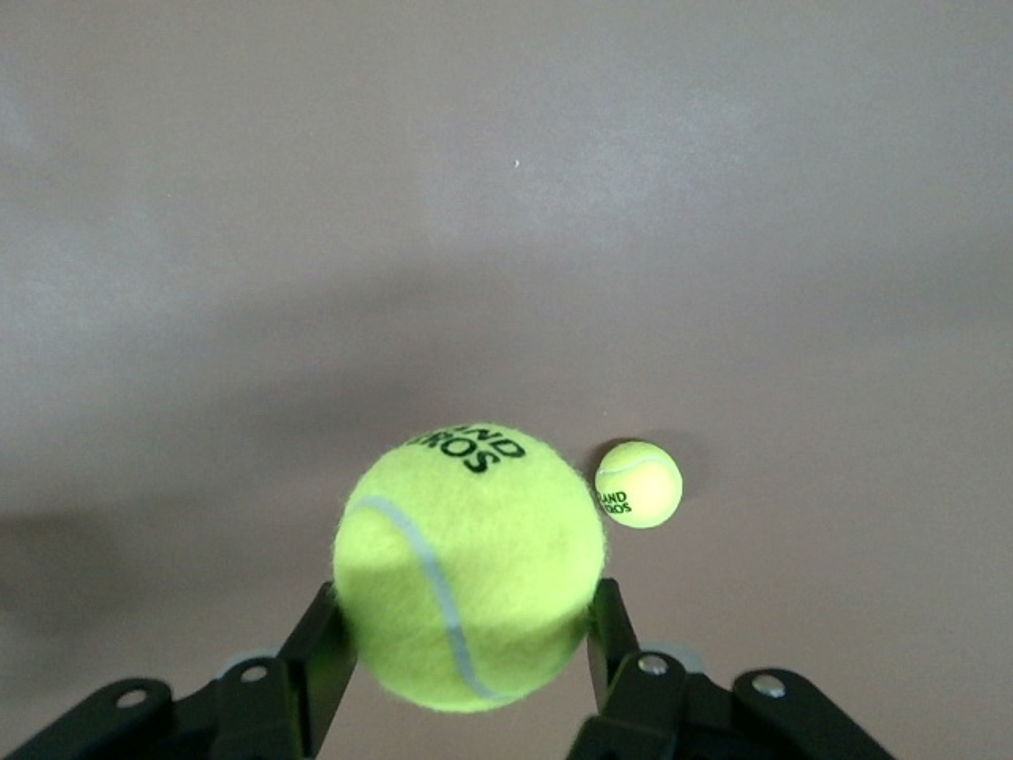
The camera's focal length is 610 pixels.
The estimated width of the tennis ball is 0.064 m.
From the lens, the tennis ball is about 0.129 m away.
